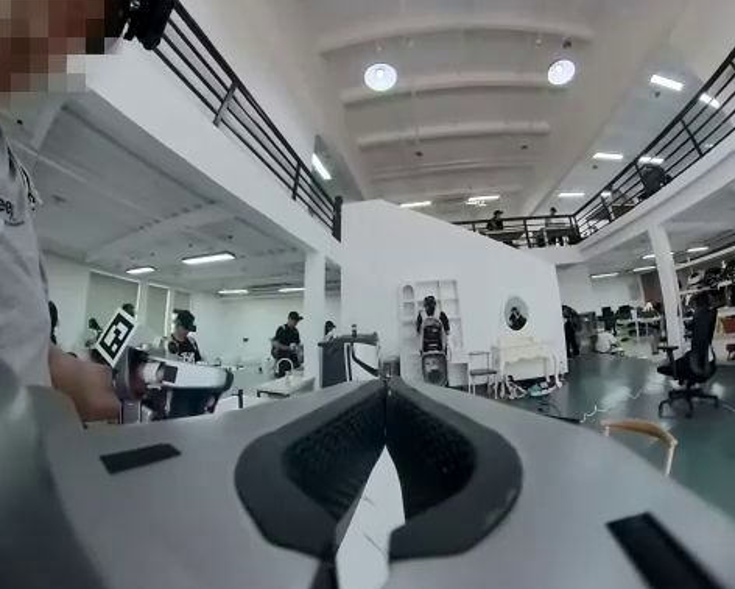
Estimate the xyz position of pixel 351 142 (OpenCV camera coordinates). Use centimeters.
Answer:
(-46.1, -375.7, 515.5)

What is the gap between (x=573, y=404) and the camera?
211.2cm

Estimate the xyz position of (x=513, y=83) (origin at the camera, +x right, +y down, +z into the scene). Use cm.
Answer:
(310.1, -449.3, 333.1)

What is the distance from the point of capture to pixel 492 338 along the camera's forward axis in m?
3.42

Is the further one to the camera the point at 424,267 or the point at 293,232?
the point at 424,267

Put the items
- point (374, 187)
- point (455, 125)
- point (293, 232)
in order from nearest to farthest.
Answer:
1. point (293, 232)
2. point (455, 125)
3. point (374, 187)

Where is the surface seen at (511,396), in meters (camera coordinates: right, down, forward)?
(1.913, 1.433, 2.789)

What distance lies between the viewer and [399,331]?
379.6 centimetres

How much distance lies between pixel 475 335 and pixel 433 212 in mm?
5984

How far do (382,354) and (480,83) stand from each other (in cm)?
583.1

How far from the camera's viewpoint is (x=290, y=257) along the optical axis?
4.01 m

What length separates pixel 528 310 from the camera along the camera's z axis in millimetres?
3365

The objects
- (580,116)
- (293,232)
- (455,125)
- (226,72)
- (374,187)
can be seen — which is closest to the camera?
(226,72)

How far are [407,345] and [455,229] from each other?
2091 mm

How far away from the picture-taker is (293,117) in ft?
9.75

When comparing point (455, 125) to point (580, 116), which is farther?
point (455, 125)

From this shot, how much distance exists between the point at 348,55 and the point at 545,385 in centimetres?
656.5

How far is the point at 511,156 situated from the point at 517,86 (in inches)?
93.66

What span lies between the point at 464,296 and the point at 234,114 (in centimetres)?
385.9

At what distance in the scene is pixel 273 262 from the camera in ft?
13.67

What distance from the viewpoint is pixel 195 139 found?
51.65 inches

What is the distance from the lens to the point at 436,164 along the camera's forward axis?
6211 millimetres

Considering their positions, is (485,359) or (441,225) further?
(441,225)
